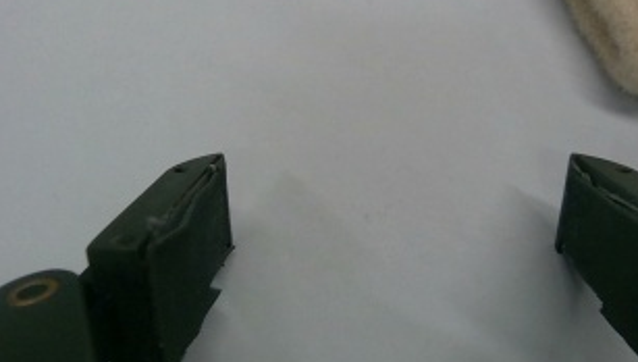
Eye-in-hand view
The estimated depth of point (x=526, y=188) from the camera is 10.9 centimetres.
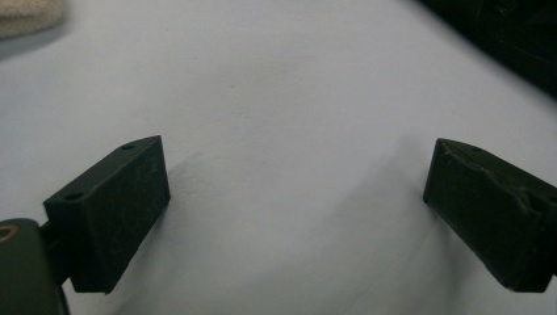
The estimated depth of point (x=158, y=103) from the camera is 11.4 centimetres.
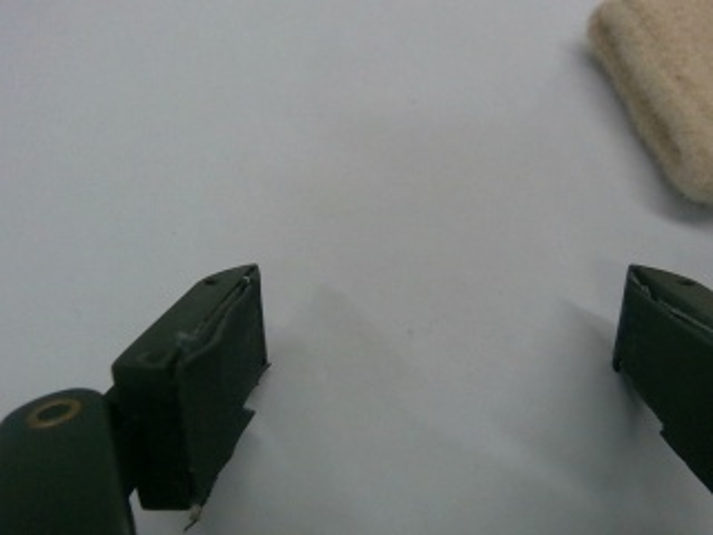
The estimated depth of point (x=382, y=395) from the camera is 10.2 centimetres.
